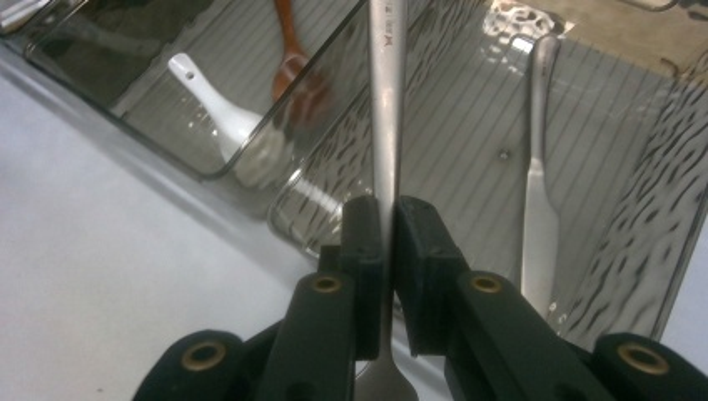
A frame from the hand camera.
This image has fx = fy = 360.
Question: How far are the slim metal utensil @ (384, 101) and the white spoon @ (226, 117) from each other?
Answer: roughly 7.6 in

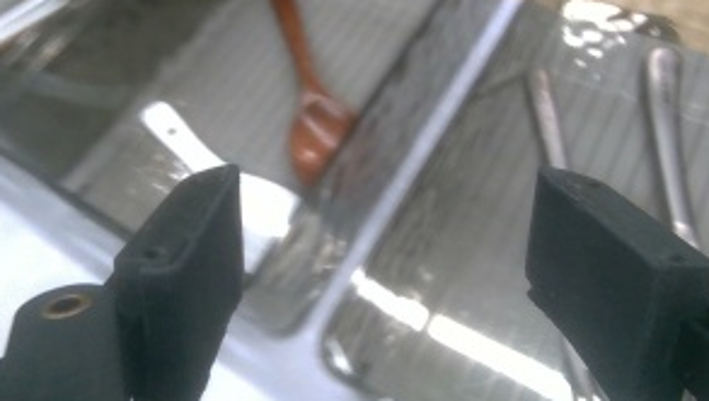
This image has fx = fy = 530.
Question: How far are the wooden spoon @ (310, 114) and pixel (460, 322) from each other?
Answer: roughly 4.9 in

